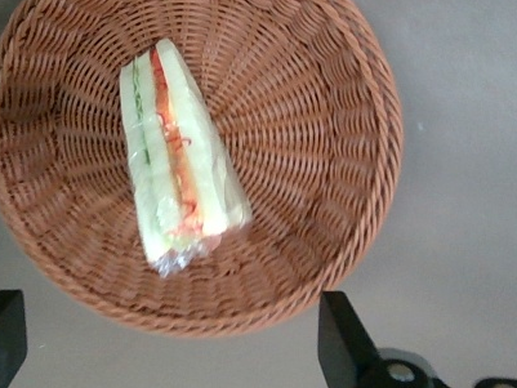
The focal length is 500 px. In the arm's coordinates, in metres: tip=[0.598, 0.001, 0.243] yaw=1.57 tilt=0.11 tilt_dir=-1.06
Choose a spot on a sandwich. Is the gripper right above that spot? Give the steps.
Sandwich: pixel (175, 161)
Going straight down, the gripper lands at: (212, 177)
Offset right in the picture ≈ -0.022 m
Offset up in the picture ≈ 0.008 m
Picture right, in the arm's axes = (cos(yaw), sin(yaw)) = (cos(1.57), sin(1.57)) = (0.001, 1.000)
Picture up, in the arm's axes = (-sin(yaw), cos(yaw)) = (-1.000, 0.001)
Move = offset right × picture right + offset up × picture up = -0.022 × (0.001, 1.000) + 0.008 × (-1.000, 0.001) = (-0.008, -0.022) m
Target = tip + move = (0.598, 0.001) + (-0.008, -0.022) = (0.590, -0.021) m
Length of the move = √((-0.008)² + (-0.022)²) = 0.023 m
Lined up (within 0.02 m)? 0.023 ≥ 0.02, so no
